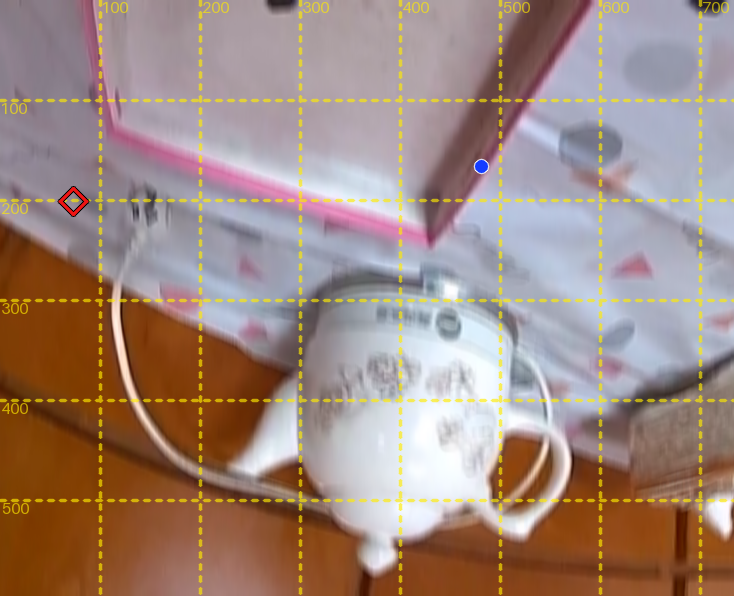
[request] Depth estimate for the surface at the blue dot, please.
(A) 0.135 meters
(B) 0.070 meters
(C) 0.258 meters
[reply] C
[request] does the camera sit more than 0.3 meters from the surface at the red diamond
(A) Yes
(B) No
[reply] A
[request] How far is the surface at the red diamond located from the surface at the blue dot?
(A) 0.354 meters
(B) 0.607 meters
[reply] A
